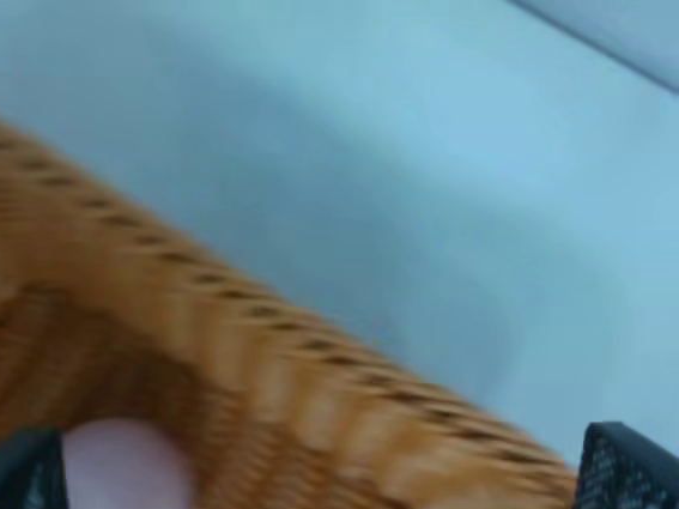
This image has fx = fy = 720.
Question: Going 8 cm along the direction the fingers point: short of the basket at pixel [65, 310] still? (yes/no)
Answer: Yes

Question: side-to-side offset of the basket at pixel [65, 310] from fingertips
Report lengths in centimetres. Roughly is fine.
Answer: 10 cm left

